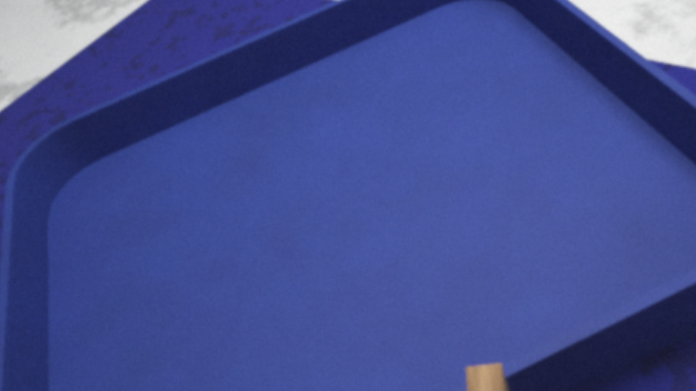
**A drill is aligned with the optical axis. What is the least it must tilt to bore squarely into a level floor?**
Around 47°

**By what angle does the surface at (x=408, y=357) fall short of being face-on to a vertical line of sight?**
Around 0°

